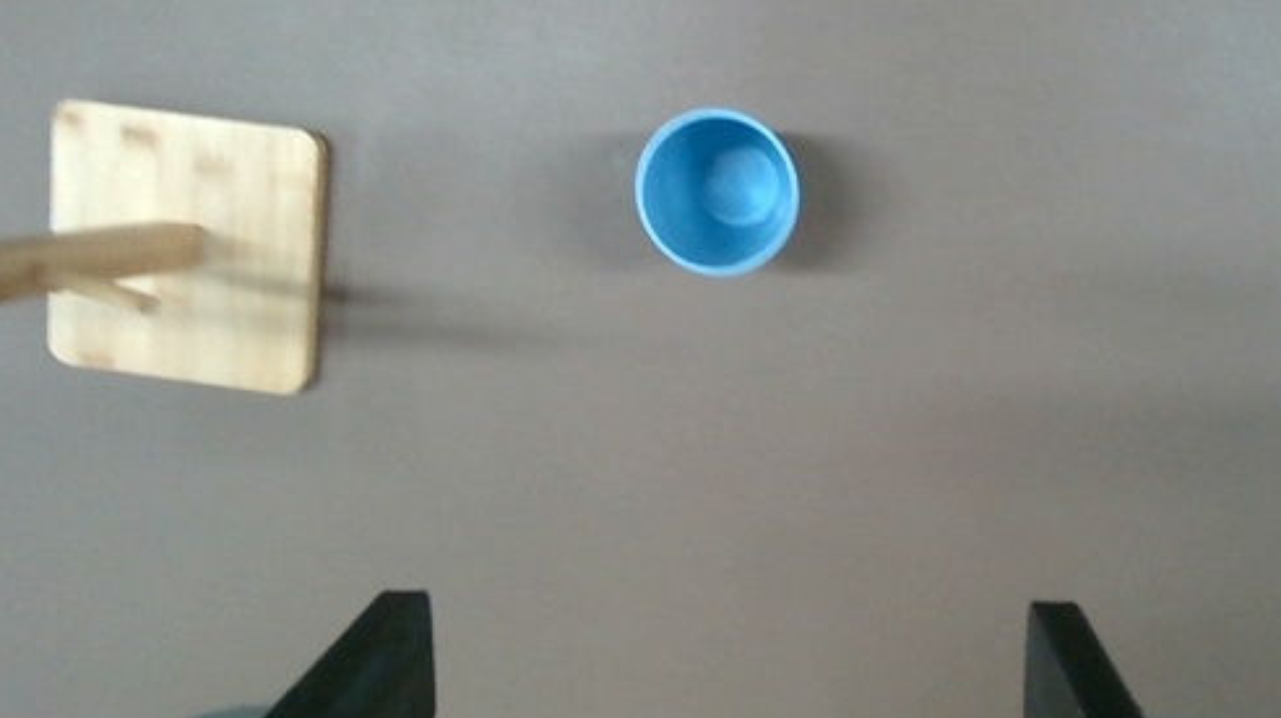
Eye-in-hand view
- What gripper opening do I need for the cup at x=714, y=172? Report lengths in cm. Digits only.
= 8.6
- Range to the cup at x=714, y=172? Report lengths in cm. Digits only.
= 57.6
